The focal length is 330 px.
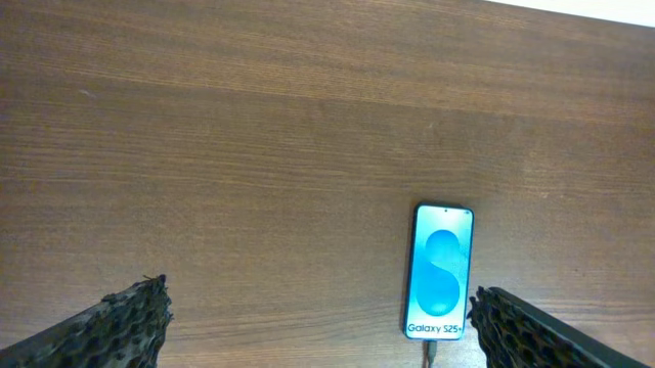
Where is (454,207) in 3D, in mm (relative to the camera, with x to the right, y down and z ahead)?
(154, 27, 402)

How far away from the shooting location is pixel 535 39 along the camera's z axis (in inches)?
17.41

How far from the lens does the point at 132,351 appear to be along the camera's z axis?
81mm

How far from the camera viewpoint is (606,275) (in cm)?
45.4

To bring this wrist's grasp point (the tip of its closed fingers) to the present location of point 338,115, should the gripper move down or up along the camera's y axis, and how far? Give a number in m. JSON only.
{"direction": "up", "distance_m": 0.115}

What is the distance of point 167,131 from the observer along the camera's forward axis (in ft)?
1.139

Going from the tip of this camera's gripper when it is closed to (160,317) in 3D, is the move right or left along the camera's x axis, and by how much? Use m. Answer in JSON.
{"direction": "left", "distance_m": 0.046}

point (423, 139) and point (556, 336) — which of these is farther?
point (423, 139)

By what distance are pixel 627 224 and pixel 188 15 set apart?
0.630 metres

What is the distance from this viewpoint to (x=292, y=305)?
14.47 inches

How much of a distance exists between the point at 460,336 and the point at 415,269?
102mm

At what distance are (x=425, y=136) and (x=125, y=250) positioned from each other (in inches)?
14.00

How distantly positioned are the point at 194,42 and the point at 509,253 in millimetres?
452

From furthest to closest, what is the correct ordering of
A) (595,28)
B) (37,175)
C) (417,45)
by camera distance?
1. (595,28)
2. (417,45)
3. (37,175)

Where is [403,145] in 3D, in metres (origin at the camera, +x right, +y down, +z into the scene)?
(0.091, -0.047, 0.400)

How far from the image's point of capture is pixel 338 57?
0.387m

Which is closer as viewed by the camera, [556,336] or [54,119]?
[556,336]

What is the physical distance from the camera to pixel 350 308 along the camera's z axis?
38.1 cm

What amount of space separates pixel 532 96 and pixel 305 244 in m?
0.357

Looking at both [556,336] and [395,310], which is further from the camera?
[395,310]

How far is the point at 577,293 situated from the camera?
0.444 m

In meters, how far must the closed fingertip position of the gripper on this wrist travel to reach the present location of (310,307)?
0.296

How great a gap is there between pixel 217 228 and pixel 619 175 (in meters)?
0.544

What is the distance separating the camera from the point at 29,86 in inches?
12.73

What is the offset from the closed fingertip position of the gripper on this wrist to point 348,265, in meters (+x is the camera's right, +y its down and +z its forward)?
(0.024, 0.059, 0.287)

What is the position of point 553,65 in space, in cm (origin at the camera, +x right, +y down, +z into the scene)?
(30.6, -16.2, 44.6)

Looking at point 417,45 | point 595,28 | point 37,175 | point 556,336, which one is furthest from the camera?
point 595,28
